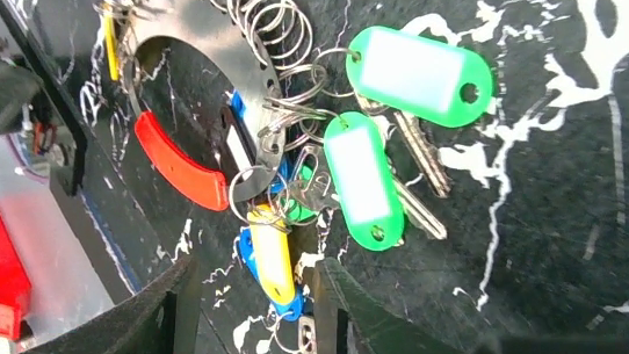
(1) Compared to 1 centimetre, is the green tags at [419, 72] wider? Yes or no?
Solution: yes
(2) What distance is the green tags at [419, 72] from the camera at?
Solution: around 14.7 centimetres
